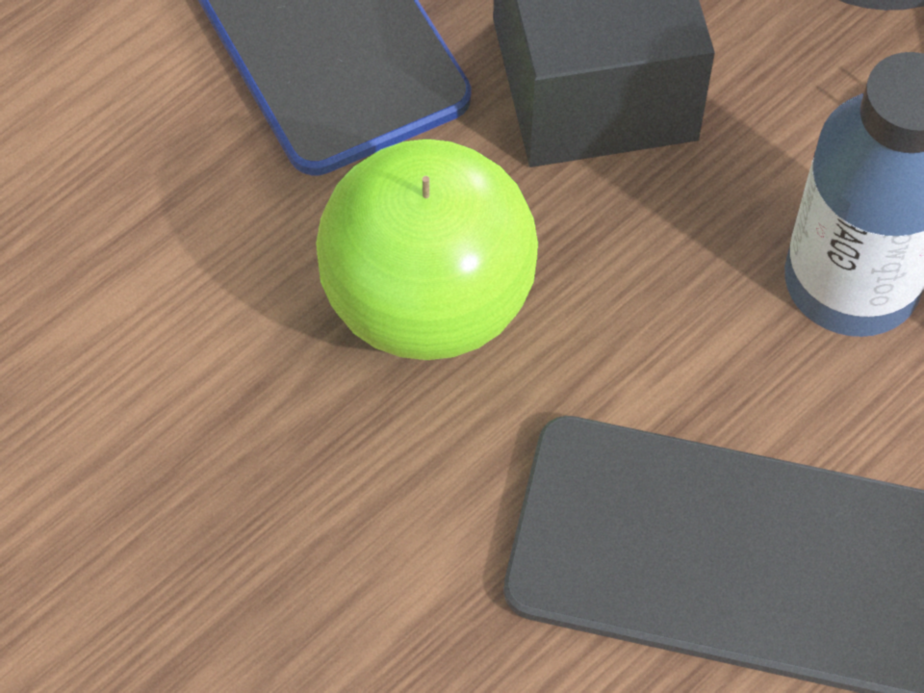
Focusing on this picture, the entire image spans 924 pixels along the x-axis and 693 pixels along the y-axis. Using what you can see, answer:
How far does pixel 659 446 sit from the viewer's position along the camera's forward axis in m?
0.738

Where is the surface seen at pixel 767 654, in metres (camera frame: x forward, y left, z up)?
(0.702, -0.100, -0.100)

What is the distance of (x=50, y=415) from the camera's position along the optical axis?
2.465 feet

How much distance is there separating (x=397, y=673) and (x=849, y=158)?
8.77 inches

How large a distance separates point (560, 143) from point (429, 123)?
5.1cm

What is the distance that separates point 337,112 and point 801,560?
240 mm

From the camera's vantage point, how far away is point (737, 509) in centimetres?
72.7

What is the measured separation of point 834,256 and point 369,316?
0.521 feet

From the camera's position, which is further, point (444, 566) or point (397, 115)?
point (397, 115)

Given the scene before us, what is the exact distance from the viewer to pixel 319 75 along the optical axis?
81.1 centimetres

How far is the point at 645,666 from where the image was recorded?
0.709 meters

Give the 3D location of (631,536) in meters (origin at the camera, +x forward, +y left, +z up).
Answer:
(0.722, -0.057, -0.064)

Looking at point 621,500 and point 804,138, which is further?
point 804,138

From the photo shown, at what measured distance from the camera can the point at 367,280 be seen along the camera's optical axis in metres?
0.713

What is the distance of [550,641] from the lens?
0.713 m

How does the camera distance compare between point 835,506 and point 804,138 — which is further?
point 804,138

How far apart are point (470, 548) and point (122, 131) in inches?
8.38

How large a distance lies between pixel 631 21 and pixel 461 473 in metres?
0.171

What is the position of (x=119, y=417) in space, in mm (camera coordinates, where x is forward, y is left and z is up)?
(751, 119, -25)

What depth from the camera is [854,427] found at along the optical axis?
2.464ft

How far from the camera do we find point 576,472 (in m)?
0.733
